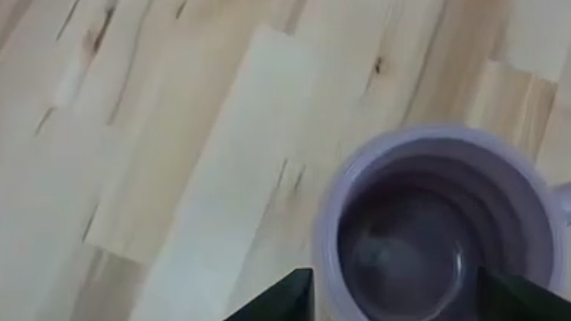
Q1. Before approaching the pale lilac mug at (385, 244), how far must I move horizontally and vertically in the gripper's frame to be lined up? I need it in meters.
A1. Right by 0.007 meters, down by 0.046 meters.

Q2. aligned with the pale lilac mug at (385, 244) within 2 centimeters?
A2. No.

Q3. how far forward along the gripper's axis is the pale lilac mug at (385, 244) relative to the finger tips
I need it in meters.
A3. 0.123 meters.

